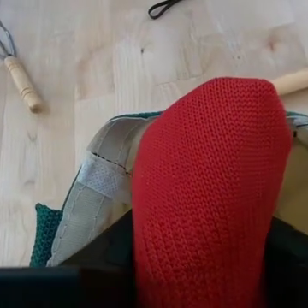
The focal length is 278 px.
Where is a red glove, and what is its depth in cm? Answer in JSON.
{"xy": [206, 181], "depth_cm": 6.6}
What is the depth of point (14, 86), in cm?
33.6
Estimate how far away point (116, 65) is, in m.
0.302
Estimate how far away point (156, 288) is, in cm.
6.4
